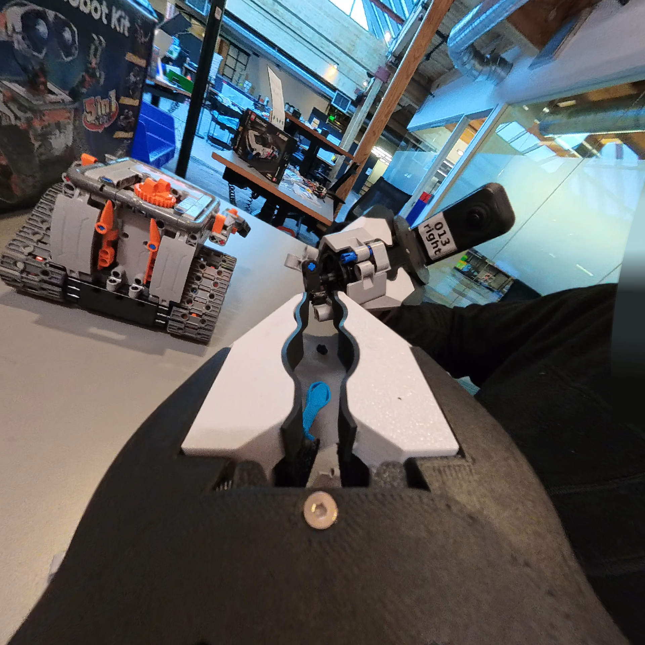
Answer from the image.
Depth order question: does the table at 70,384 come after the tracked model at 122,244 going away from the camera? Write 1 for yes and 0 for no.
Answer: 0
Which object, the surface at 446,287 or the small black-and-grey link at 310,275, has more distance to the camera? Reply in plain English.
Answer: The surface at 446,287, by depth.
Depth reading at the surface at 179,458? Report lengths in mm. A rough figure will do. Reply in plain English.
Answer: That's 62 millimetres.
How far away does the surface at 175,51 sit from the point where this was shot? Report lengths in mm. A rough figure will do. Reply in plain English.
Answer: 4482 millimetres.
